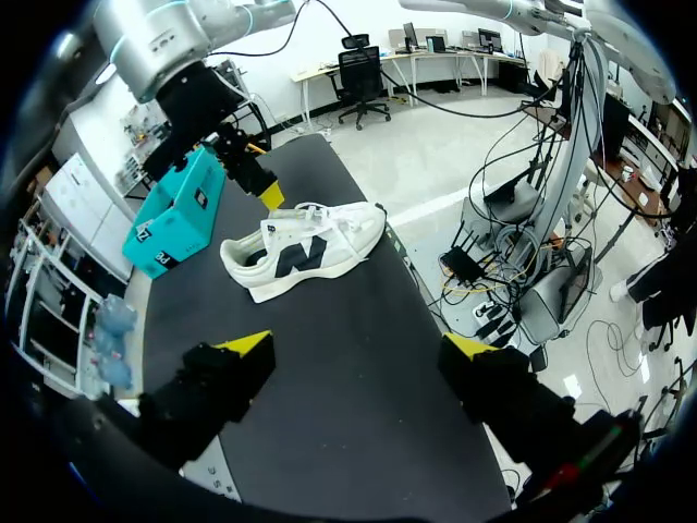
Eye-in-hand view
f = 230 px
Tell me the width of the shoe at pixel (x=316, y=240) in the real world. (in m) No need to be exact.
I'd put it at 0.12m.
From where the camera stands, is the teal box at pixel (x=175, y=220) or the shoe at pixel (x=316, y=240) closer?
The shoe, I think.
